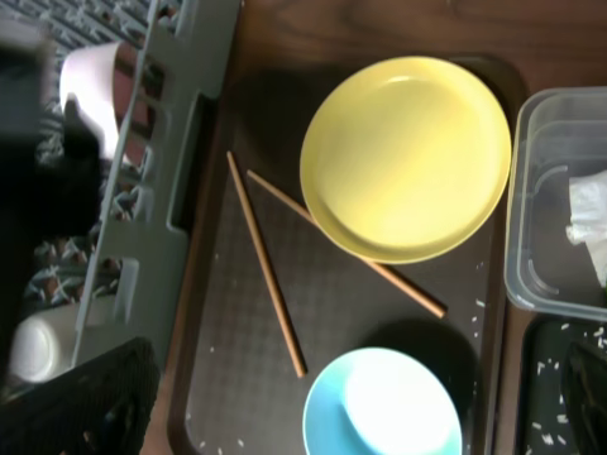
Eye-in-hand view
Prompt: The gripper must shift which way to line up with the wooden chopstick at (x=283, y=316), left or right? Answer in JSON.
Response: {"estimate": "left"}

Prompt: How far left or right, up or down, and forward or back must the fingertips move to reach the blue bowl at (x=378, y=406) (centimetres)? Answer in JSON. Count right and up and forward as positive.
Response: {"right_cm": 1.9, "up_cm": -20.6, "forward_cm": 17.5}

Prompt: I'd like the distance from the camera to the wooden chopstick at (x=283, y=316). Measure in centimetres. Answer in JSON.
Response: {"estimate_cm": 38.3}

